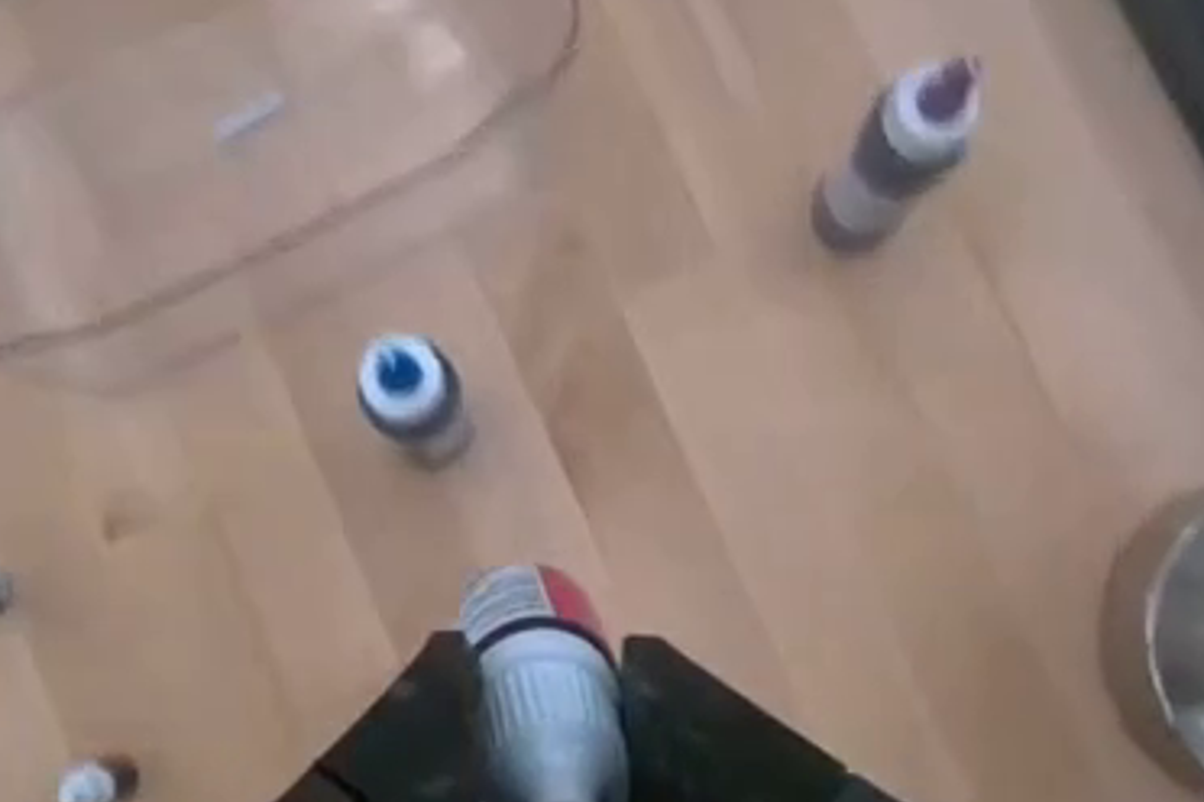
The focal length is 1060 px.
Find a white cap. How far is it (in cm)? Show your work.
Location: (406, 383)
Endpoints: (404, 334), (404, 425)
Apparent size = 425 - 334 = 91 px
Real size ≈ 3.0 cm
Depth = focal length × real size / apparent size = 1060 × 3.0 / 91 = 34.9 cm
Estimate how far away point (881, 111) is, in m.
0.358
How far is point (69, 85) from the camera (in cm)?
46.6
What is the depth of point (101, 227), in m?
0.458
